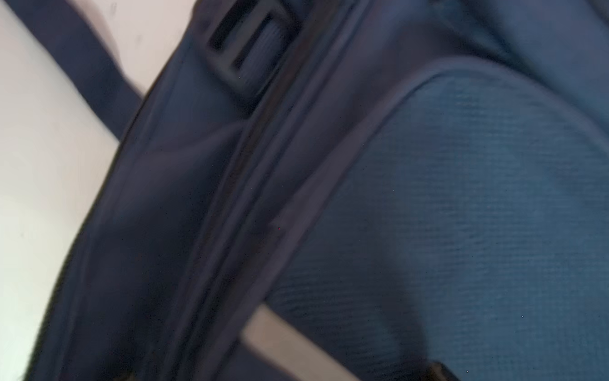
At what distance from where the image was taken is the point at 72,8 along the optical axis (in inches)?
5.72

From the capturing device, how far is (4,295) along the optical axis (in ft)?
0.428

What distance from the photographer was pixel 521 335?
9.9 centimetres

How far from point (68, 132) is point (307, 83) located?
13.0cm

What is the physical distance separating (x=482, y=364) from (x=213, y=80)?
120 mm

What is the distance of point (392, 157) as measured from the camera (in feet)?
0.302

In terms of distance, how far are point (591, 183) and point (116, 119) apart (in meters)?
0.191

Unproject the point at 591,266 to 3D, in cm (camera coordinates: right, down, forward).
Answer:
(8.8, 2.3, 10.6)

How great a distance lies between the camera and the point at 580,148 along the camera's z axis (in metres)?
0.104

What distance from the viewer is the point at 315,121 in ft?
0.298

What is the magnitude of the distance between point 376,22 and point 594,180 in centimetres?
8.1

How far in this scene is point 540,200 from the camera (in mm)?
102

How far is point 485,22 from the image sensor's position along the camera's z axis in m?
0.107

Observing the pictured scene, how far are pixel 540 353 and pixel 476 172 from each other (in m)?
0.056

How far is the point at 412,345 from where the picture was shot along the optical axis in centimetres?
9.0

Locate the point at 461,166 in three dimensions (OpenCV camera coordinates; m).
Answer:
(0.045, -0.006, 0.096)

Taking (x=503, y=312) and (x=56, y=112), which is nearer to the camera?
(x=503, y=312)

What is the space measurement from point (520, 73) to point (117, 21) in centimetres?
17.6

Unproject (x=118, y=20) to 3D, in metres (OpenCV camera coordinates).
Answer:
(-0.096, -0.081, 0.152)

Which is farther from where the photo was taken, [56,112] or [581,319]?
[56,112]
